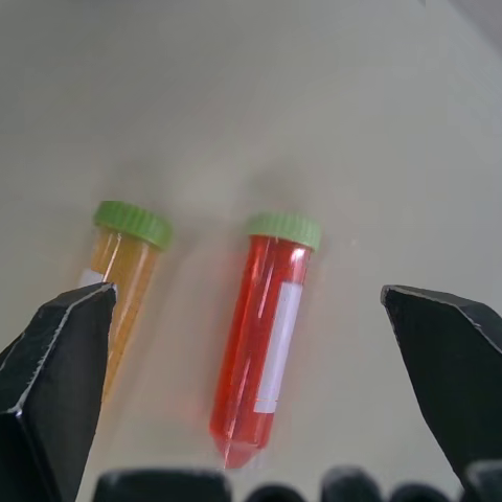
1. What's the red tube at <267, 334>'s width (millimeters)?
around 28 mm
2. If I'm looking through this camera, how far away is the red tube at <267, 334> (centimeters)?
around 18.6 cm
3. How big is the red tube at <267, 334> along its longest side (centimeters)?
around 12.1 cm
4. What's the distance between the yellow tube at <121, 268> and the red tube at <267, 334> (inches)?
around 2.8 in
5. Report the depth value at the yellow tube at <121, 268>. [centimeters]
around 17.8 cm
